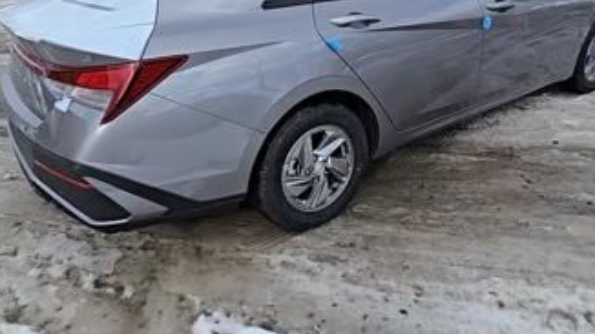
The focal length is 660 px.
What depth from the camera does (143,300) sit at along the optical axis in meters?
3.02

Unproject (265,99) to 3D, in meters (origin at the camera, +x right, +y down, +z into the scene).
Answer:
(-0.14, -0.31, 2.99)

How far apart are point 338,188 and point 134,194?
44.7 inches

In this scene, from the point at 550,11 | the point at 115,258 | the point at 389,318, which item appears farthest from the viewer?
the point at 550,11

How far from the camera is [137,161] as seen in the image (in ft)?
9.17

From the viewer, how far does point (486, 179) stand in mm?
3962

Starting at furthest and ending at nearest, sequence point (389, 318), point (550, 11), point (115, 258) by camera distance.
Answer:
point (550, 11)
point (115, 258)
point (389, 318)

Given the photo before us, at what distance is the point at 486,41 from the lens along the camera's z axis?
401 cm

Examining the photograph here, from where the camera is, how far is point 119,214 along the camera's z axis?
289cm

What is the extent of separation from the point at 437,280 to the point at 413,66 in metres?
1.21

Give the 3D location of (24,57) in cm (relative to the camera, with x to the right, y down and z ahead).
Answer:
(-128, -52, 312)

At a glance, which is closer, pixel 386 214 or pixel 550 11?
pixel 386 214

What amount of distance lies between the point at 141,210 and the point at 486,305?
154 centimetres

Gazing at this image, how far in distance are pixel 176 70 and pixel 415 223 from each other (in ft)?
5.05

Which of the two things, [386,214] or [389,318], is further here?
[386,214]

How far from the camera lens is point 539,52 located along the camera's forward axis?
453 cm

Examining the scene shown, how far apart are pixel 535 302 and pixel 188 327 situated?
1.47 m

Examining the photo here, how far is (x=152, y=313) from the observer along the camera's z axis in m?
2.93

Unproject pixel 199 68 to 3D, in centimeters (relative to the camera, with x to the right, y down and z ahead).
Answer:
(-42, -42, 282)

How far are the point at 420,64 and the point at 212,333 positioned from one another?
1834mm

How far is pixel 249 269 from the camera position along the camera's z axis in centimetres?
320

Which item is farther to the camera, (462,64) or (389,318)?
(462,64)

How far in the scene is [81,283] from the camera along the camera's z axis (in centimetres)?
316
